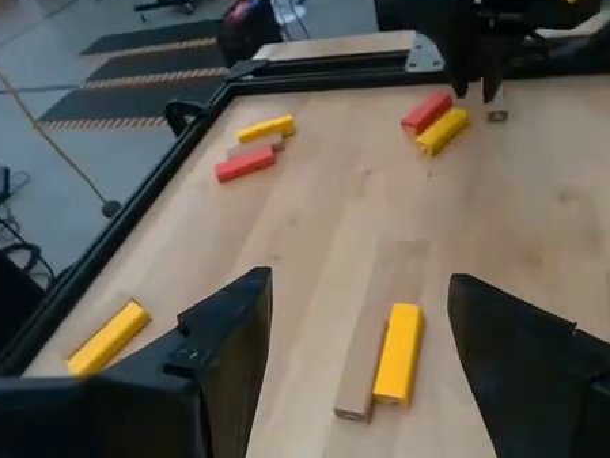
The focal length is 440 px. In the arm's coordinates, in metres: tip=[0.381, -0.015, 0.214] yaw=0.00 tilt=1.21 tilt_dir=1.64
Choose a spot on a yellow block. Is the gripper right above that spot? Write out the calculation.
Yellow block: at (400, 352)
Going straight down, the gripper lands: below the picture
Gap right in the picture ≈ -0.003 m
Gap up in the picture ≈ 0.107 m
Picture right, in the arm's axes = (cos(yaw), sin(yaw)) = (cos(0.00), sin(0.00)) = (1.000, 0.000)
Picture up, in the arm's axes = (-sin(yaw), cos(yaw)) = (0.000, 1.000)
Move = gap right × picture right + gap up × picture up = -0.003 × (1.000, 0.000) + 0.107 × (0.000, 1.000) = (-0.003, 0.107) m
Target = tip + move = (0.381, -0.015) + (-0.003, 0.107) = (0.378, 0.092) m
Length of the move = √((-0.003)² + 0.107²) = 0.107 m
Lined up (within 0.02 m)? 0.107 ≥ 0.02, so no
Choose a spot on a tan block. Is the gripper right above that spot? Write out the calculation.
Tan block: at (356, 379)
Going straight down, the gripper lands: below the picture
Gap right in the picture ≈ -0.036 m
Gap up in the picture ≈ 0.091 m
Picture right, in the arm's axes = (cos(yaw), sin(yaw)) = (cos(0.00), sin(0.00)) = (1.000, 0.000)
Picture up, in the arm's axes = (-sin(yaw), cos(yaw)) = (0.000, 1.000)
Move = gap right × picture right + gap up × picture up = -0.036 × (1.000, 0.000) + 0.091 × (0.000, 1.000) = (-0.036, 0.091) m
Target = tip + move = (0.381, -0.015) + (-0.036, 0.091) = (0.345, 0.076) m
Length of the move = √((-0.036)² + 0.091²) = 0.098 m
Lined up (within 0.02 m)? 0.098 ≥ 0.02, so no
